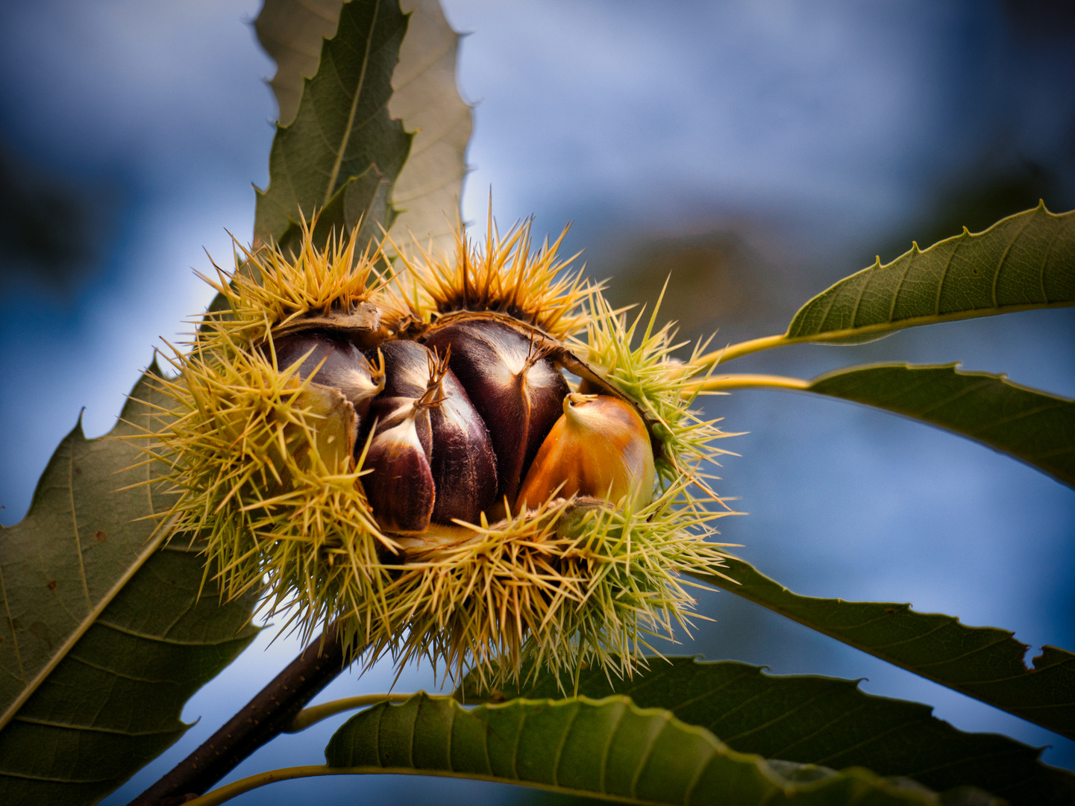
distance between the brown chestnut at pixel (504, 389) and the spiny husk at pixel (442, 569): 1.2 inches.
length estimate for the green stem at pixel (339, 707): 0.9 inches.
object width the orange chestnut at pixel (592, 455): 0.8 inches.
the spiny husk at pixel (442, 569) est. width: 3.3 inches.
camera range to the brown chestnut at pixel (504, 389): 4.8 inches.
